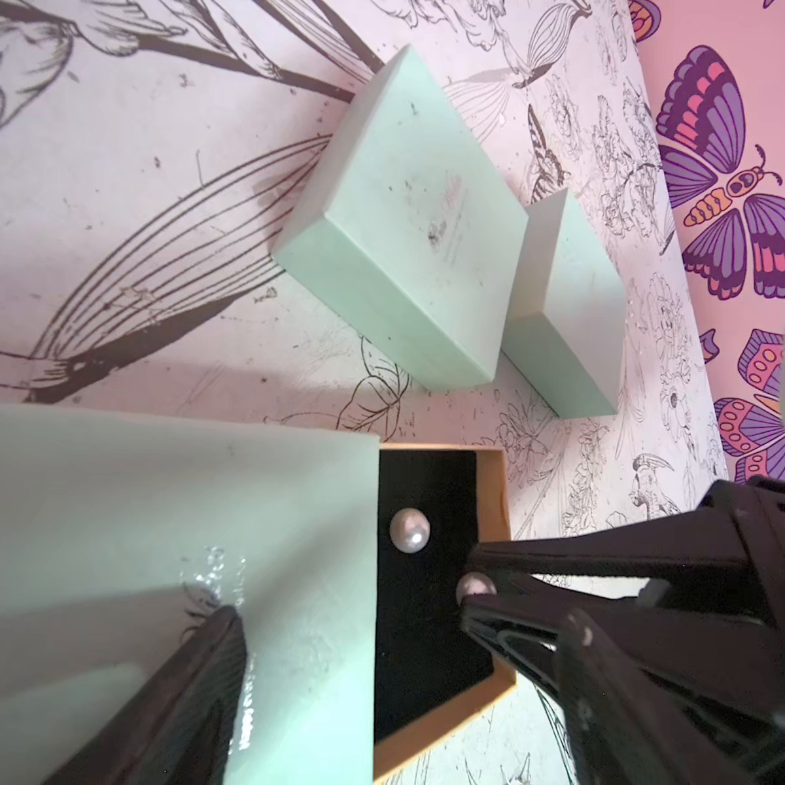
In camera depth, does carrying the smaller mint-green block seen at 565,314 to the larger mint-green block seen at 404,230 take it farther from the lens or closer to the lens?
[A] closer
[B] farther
A
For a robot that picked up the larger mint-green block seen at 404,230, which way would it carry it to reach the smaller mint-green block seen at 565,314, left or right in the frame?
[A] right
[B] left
A
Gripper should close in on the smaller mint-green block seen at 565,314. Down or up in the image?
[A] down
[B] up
B
